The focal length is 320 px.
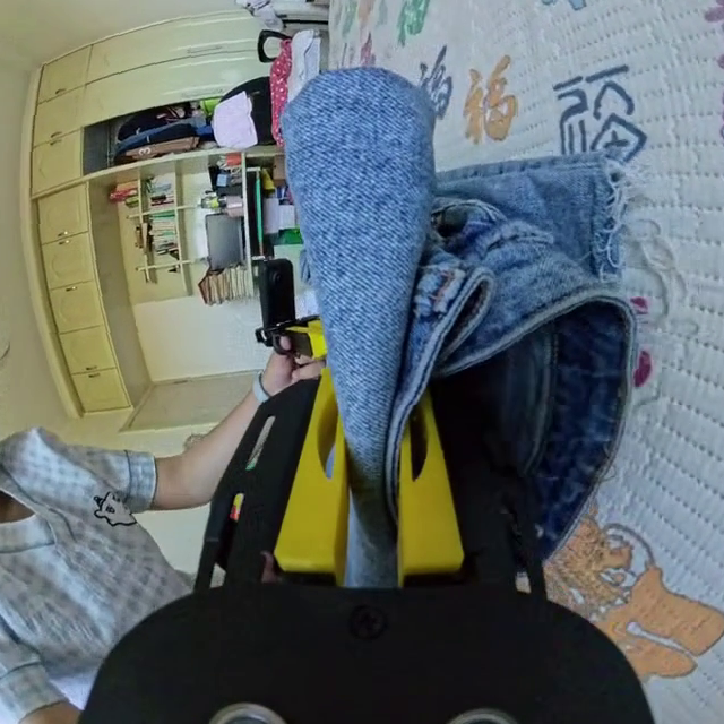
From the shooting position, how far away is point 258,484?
74 mm

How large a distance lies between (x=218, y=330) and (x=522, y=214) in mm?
2846

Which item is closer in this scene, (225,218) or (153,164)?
(153,164)

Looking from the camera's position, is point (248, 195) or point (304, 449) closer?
point (304, 449)

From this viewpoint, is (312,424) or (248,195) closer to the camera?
(312,424)

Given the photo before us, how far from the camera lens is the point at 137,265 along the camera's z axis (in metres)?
2.294

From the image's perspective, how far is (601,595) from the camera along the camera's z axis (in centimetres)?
10.6

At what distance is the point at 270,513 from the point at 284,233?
252.2 centimetres

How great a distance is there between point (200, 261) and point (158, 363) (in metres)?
1.037

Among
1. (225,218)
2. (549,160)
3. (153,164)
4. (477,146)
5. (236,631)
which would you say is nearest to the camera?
(236,631)

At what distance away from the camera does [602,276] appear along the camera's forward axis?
0.356 feet

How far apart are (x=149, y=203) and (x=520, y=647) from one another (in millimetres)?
2992

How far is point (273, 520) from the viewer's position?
6.5 centimetres

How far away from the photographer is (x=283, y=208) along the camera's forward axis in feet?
7.285

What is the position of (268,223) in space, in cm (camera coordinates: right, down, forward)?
(-70.7, -104.3, 224.1)

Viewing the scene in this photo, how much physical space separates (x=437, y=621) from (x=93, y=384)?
3.197 m

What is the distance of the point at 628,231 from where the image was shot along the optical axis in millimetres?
92

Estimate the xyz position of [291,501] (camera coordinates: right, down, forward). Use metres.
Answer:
(-0.017, 0.032, 0.069)

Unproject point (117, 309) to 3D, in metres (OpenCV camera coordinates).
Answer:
(-2.037, -0.454, 2.203)

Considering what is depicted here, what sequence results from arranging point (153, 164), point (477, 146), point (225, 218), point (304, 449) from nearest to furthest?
point (304, 449) → point (477, 146) → point (153, 164) → point (225, 218)

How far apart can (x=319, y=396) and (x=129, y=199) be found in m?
2.999

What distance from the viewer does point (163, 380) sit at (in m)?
2.726

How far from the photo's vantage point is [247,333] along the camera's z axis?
8.769ft
